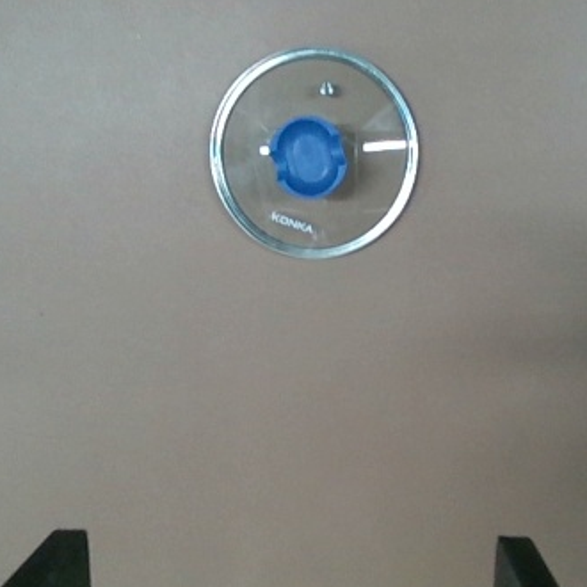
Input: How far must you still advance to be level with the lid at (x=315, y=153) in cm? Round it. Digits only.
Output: 38
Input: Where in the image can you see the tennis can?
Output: not in view
